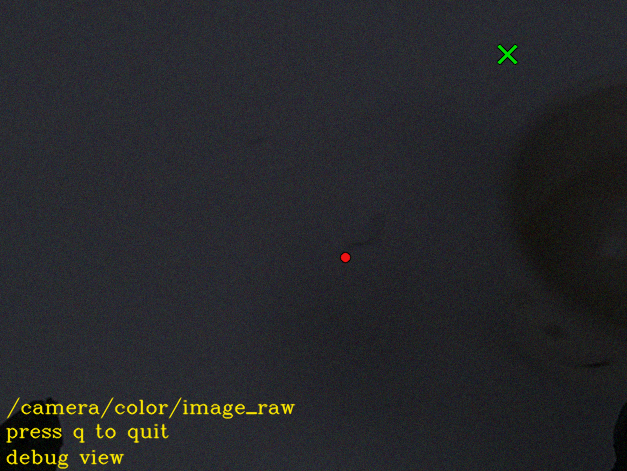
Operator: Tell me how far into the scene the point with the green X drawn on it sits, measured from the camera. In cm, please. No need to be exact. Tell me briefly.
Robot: Roughly 37 centimetres.
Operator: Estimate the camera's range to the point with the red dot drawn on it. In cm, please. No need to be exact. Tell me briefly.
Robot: That's 33 centimetres.
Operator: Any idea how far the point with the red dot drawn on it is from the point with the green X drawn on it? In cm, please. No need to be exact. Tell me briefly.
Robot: It's about 14 centimetres.
